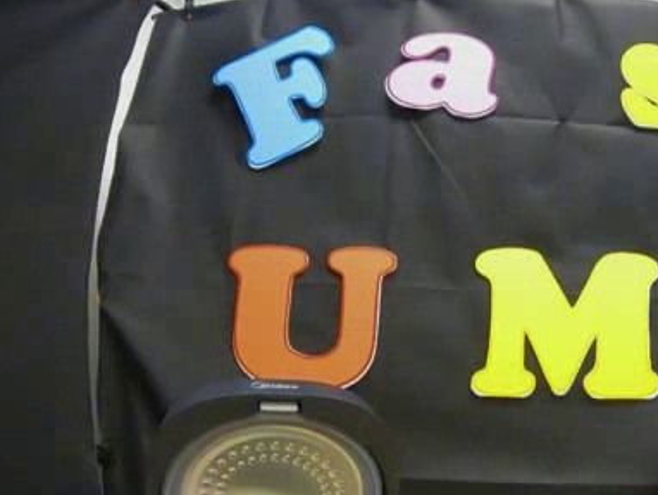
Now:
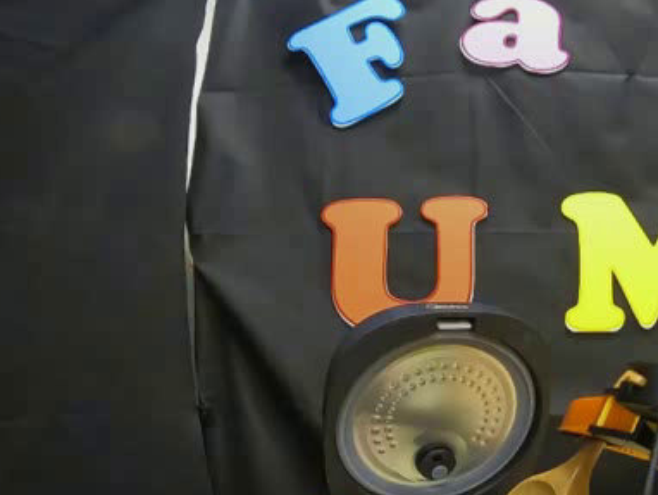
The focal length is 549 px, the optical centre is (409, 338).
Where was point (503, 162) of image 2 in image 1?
[419, 212]
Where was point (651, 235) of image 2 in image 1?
[571, 295]
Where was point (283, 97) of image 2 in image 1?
[204, 133]
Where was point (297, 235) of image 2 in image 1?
[202, 279]
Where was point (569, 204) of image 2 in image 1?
[484, 260]
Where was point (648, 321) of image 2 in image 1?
[561, 388]
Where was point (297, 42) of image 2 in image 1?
[222, 76]
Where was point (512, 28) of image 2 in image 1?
[441, 68]
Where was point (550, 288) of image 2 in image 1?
[456, 350]
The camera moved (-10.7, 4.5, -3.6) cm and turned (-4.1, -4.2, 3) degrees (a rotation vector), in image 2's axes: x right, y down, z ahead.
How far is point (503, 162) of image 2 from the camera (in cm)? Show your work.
Same point in image 1: (419, 212)
Lens distortion: too large to triangulate
Estimated depth ≈ 93.9 cm
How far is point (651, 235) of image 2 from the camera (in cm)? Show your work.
Same point in image 1: (571, 295)
Lens distortion: too large to triangulate
Estimated depth ≈ 90.9 cm
